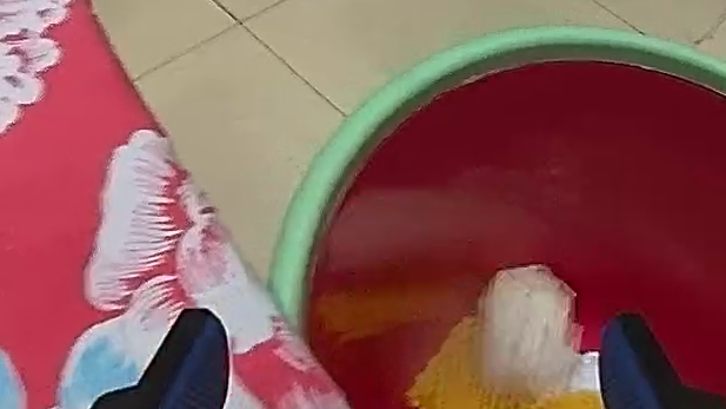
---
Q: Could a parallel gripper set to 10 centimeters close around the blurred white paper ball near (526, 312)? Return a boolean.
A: True
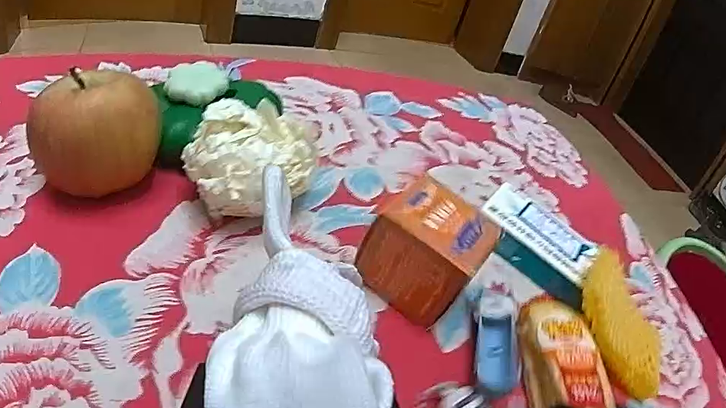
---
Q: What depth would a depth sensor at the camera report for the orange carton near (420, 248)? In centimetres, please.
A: 19.5
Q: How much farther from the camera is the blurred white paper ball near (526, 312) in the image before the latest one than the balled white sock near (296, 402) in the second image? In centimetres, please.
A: 29.5
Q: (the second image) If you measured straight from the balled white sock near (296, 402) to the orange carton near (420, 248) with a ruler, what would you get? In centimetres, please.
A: 12.6
